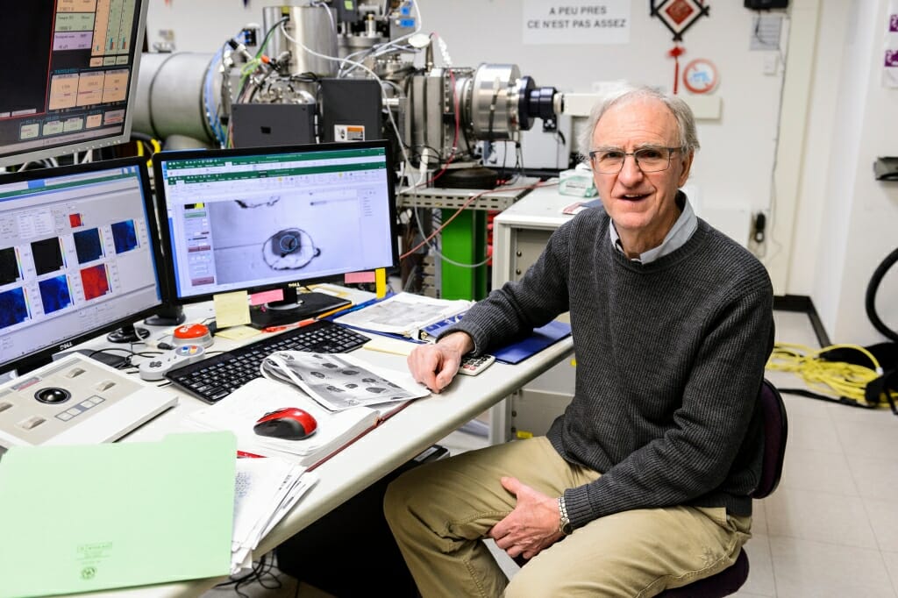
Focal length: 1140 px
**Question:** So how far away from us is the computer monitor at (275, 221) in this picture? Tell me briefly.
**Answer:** 2.2m, roughly.

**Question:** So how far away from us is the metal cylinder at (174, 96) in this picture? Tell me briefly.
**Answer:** 3.6m, roughly.

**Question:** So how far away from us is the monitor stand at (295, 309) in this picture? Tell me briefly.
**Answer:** 2.3m, roughly.

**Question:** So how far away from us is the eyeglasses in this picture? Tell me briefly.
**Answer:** 1.9m, roughly.

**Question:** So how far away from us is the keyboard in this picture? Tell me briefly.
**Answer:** 2.1m, roughly.

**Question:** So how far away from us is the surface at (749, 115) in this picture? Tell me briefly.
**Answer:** 4.3m, roughly.

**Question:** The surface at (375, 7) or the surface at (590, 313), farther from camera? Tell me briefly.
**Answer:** The surface at (375, 7) lies farther out.

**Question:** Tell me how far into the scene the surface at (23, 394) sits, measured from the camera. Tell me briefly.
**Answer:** The surface at (23, 394) sits about 1.8m away.

